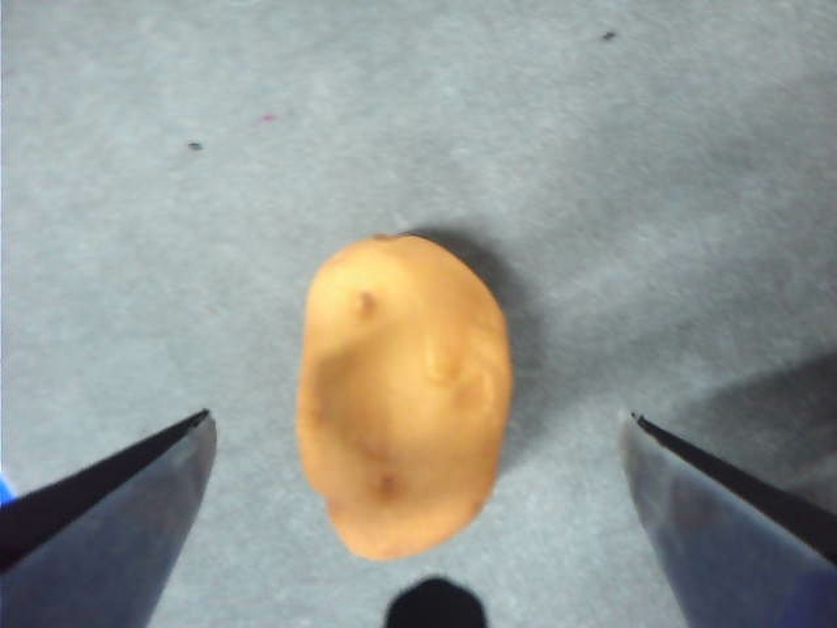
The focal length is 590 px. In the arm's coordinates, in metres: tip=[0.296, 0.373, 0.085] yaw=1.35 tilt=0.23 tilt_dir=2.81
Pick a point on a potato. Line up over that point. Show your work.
Potato: pixel (406, 373)
Where the gripper would land: (426, 403)
Gap right in the picture ≈ -0.005 m
Gap up in the picture ≈ 0.007 m
Picture right, in the arm's axes = (cos(yaw), sin(yaw)) = (cos(1.35), sin(1.35)) = (0.219, 0.976)
Picture up, in the arm's axes = (-sin(yaw), cos(yaw)) = (-0.976, 0.219)
Move = gap right * picture right + gap up * picture up = -0.005 * (0.219, 0.976) + 0.007 * (-0.976, 0.219) = (-0.008, -0.003) m
New position = tip + move = (0.296, 0.373) + (-0.008, -0.003) = (0.288, 0.370) m
Distance to move = sqrt((-0.008)^2 + (-0.003)^2) = 0.009 m
Lined up before moving (within 0.02 m)? 0.009 < 0.02, so yes
